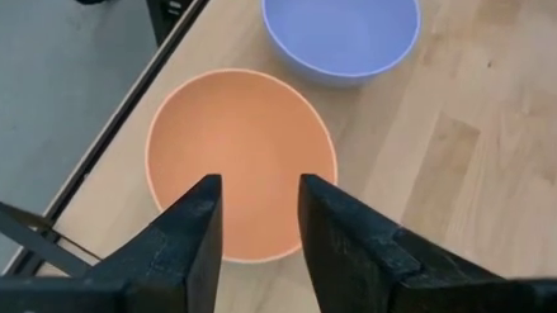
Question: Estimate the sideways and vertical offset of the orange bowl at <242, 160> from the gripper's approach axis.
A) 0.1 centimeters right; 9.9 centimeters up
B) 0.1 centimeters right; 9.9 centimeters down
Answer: B

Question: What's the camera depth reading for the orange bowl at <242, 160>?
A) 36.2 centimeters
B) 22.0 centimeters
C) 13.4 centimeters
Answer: A

